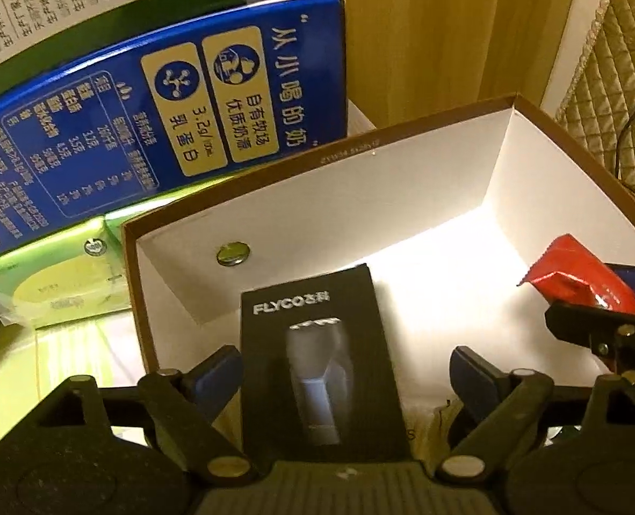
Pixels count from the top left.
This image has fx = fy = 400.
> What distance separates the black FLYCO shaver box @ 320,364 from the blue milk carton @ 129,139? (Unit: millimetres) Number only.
145
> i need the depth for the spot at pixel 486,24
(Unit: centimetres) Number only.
35.6
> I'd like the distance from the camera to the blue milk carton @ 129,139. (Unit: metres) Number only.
0.177
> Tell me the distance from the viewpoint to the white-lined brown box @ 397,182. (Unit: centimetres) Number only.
24.2
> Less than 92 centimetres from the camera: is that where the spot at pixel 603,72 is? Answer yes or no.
yes
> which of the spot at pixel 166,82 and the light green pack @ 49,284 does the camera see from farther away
light green pack @ 49,284
